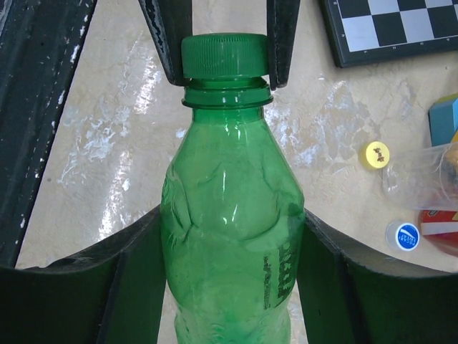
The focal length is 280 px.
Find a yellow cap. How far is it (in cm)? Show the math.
Location: (374, 154)
Edges: (359, 155), (389, 155)
Apparent size = 389 − 359 = 30 px
Physical size ≈ 3.2 cm
Depth = focal length × physical size / apparent size = 280 × 3.2 / 30 = 29.9 cm
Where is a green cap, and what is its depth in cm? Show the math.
Location: (213, 55)
Edges: (182, 57), (267, 54)
Apparent size = √((267 − 182)² + (57 − 54)²) = 85 px
Physical size ≈ 2.7 cm
Depth = focal length × physical size / apparent size = 280 × 2.7 / 85 = 8.9 cm
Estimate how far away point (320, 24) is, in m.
0.307
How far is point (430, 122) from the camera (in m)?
0.320
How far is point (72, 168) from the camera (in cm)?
25.3
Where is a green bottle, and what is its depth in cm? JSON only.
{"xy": [232, 202], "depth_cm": 9.3}
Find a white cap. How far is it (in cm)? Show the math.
Location: (403, 234)
Edges: (386, 236), (419, 236)
Apparent size = 419 − 386 = 33 px
Physical size ≈ 3.3 cm
Depth = focal length × physical size / apparent size = 280 × 3.3 / 33 = 28.0 cm
